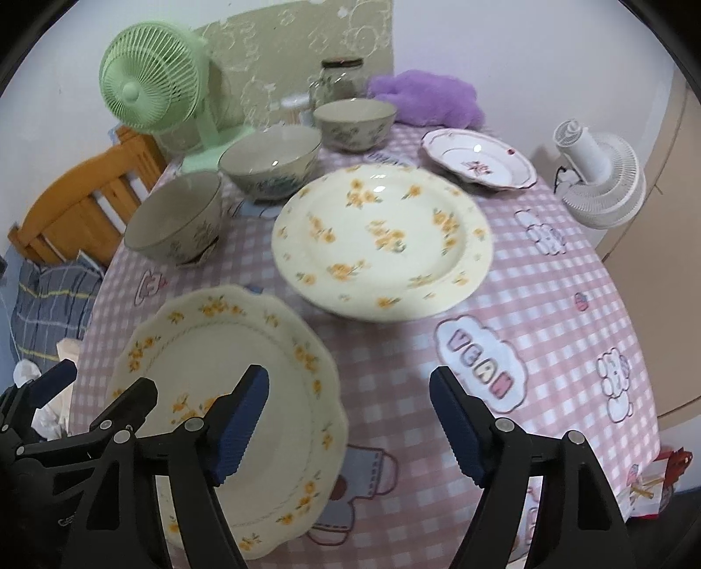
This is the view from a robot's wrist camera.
(1) Which sits in front relative to the camera, the pink checked tablecloth at (547, 280) or the smaller pink-trimmed plate at (479, 159)?
Solution: pink checked tablecloth
(2) Looking at this photo, is point (180, 107) farther from the camera than point (558, 360)? Answer yes or no.
Solution: Yes
(3) Tell me which of point (418, 183) and point (281, 426) sits nearer to the lens.
Solution: point (281, 426)
(4) Depth reading at point (150, 258)? (in cm)
Solution: 21.6
